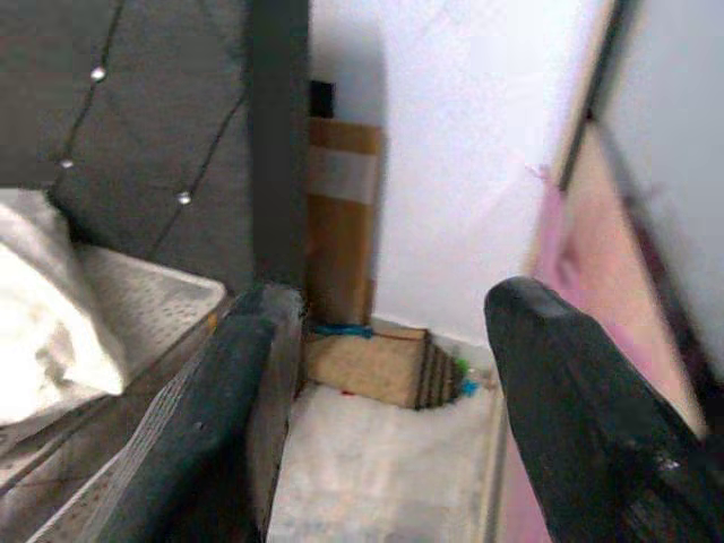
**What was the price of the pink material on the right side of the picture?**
The photo cannot show its price.

**Is the surface at (x=186, y=338) at less than 400 mm from the camera?**
no

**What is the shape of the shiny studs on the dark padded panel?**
The shiny studs are round.

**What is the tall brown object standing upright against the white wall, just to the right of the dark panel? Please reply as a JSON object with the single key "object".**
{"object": "cardboard box"}

**How far would I have to move to get from the surface at (x=544, y=147) to the spot @ (x=45, y=318) in a straight line? No need to be exact. Reply in plain English.**
About 904 mm apart.

